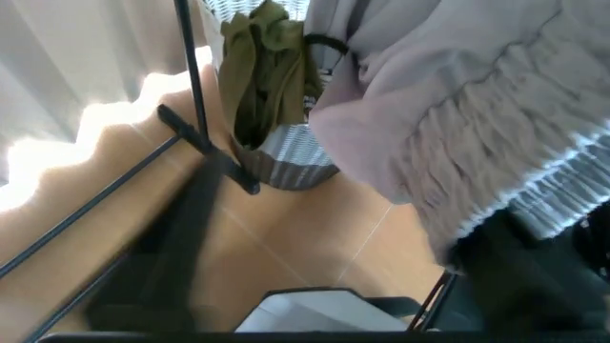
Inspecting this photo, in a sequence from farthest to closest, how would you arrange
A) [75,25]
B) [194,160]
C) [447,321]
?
[194,160] → [75,25] → [447,321]

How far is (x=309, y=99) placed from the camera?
0.493m

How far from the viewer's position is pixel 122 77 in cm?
84.8

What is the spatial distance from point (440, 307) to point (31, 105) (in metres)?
0.898

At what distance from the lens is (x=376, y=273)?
2.754 ft

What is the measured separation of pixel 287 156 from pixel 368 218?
0.329 meters

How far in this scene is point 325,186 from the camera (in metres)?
0.924

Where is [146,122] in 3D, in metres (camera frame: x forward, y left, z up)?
(0.925, 0.469, 0.143)

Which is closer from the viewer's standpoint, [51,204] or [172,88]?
[51,204]

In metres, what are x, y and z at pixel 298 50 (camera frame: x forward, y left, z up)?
(0.448, 0.006, 0.174)

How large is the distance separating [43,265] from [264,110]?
66.1cm

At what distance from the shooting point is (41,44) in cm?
65.9

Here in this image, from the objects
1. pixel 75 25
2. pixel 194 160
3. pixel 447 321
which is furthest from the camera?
pixel 194 160

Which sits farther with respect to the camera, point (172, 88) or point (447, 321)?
point (172, 88)

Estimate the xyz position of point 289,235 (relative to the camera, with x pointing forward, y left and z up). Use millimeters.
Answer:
(833, 37, -176)

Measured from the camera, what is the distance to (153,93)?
3.141 ft

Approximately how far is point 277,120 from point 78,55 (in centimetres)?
56.5

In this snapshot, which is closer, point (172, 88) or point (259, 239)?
point (259, 239)

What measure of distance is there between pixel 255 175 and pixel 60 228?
493 mm

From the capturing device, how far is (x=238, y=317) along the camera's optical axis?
716mm

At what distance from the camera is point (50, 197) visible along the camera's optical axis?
0.781 meters

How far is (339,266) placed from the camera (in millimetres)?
823

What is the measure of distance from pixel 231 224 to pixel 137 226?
0.234 m
